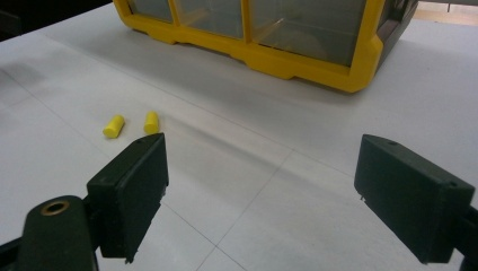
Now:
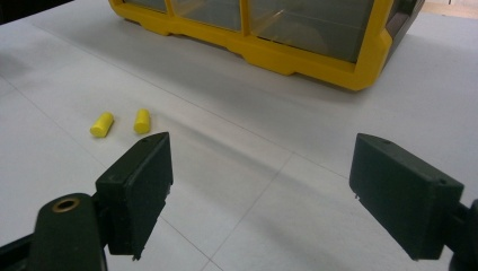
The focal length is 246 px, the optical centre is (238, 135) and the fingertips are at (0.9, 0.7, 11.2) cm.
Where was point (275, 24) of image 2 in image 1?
[275, 32]
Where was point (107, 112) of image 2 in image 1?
[118, 115]
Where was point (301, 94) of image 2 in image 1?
[300, 96]
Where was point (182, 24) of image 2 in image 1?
[187, 33]
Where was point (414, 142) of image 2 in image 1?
[407, 140]
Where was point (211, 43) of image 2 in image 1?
[215, 50]
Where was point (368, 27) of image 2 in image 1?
[359, 33]
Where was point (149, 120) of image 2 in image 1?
[157, 122]
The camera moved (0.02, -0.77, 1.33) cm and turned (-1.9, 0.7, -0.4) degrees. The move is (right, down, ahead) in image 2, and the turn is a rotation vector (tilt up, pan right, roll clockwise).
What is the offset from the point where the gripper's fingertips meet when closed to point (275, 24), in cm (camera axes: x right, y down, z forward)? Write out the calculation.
Same point in image 1: (275, 32)
Lens distortion: small
With the camera's turn undone = (275, 32) rotated by (1.9, -0.7, 0.4) degrees = (273, 23)
Parallax in x = 273 - 275 = -2 px, too small to triangulate
Depth ≈ 23.5 cm
Right of the camera = (x - centre x) * depth / focal length = (275 - 238) * 23.5 / 246 = 3.5 cm
Down from the camera = (y - centre y) * depth / focal length = (24 - 135) * 23.5 / 246 = -10.6 cm
Offset = (right, down, depth) - fingertips = (3.5, -10.6, 23.5) - (0.9, 0.7, 11.2) = (2.6, -11.3, 12.3) cm
Between the fingers? no
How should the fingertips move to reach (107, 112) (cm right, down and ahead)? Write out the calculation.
Same point in image 1: (118, 115)
Lens distortion: small
With the camera's turn undone = (118, 115) rotated by (1.9, -0.7, 0.4) degrees = (114, 106)
Parallax in x = 114 - 107 = 7 px, too small to triangulate
Depth ≈ 22.0 cm
Right of the camera = (x - centre x) * depth / focal length = (107 - 238) * 22.0 / 246 = -11.7 cm
Down from the camera = (y - centre y) * depth / focal length = (112 - 135) * 22.0 / 246 = -2.1 cm
Offset = (right, down, depth) - fingertips = (-11.7, -2.1, 22.0) - (0.9, 0.7, 11.2) = (-12.6, -2.8, 10.8) cm
Between the fingers? no
